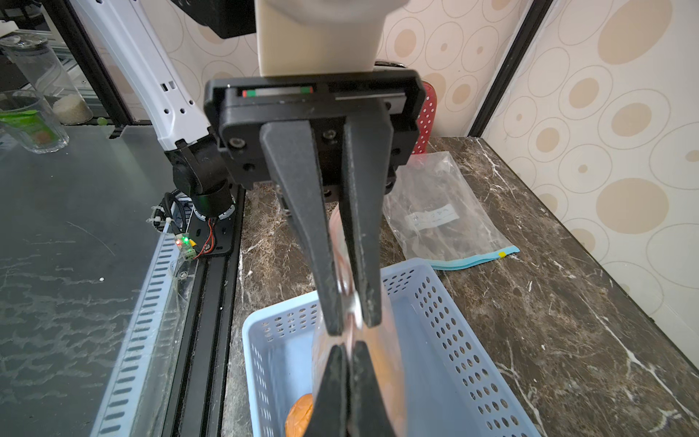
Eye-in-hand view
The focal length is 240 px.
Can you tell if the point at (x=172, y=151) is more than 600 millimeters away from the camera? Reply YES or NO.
NO.
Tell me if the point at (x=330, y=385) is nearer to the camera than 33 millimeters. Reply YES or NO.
NO.
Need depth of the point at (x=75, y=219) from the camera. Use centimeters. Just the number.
41.9
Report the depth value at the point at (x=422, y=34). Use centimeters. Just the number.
61.2
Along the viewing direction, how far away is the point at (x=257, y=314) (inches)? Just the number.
10.9
